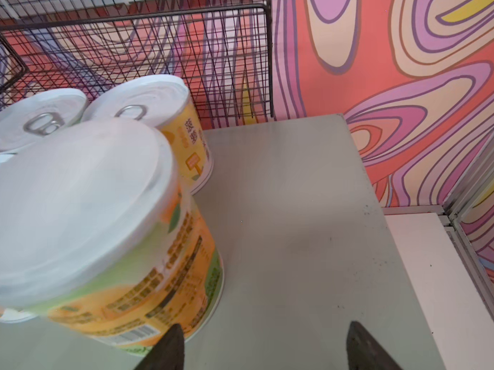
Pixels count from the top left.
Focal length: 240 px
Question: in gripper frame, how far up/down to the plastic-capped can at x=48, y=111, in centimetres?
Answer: 6.1cm up

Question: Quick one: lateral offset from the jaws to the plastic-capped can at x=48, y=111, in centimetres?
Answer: 15.7cm left

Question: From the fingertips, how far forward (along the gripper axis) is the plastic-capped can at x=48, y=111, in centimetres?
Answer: 12.8cm

